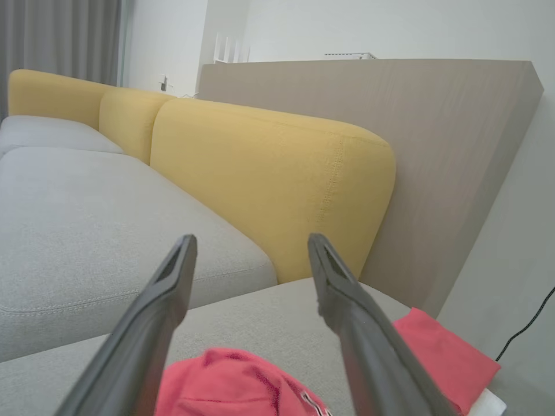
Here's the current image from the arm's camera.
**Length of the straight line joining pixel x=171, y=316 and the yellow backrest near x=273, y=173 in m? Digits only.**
0.686

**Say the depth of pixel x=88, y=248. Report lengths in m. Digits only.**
0.469

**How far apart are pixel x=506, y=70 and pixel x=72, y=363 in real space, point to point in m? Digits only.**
0.944

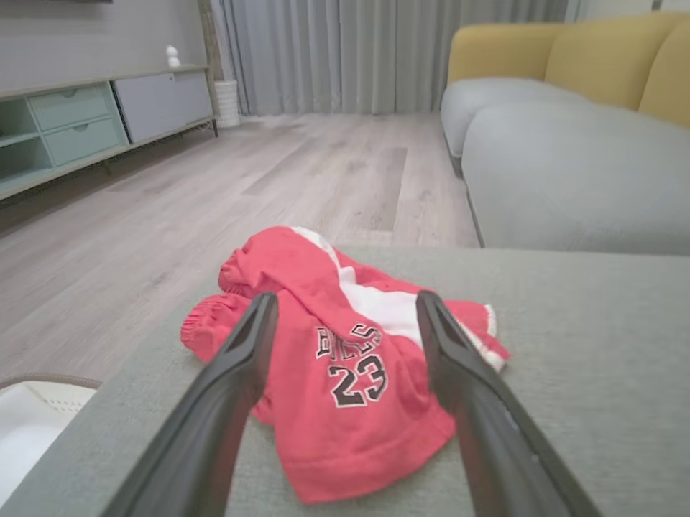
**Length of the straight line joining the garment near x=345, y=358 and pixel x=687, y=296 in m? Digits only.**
0.285

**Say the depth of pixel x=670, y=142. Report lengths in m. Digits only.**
0.732

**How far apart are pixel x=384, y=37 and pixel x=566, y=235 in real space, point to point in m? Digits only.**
3.243

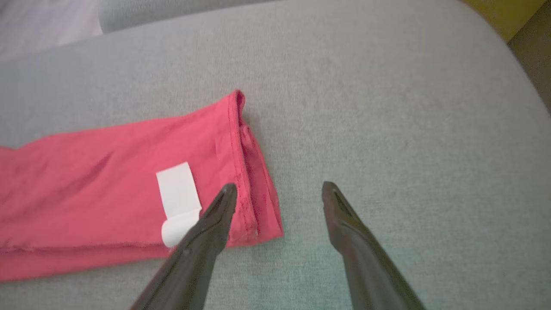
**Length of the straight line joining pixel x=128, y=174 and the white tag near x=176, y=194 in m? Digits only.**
0.048

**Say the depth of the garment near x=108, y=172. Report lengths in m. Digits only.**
0.163

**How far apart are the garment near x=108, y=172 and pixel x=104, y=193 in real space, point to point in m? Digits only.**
0.016

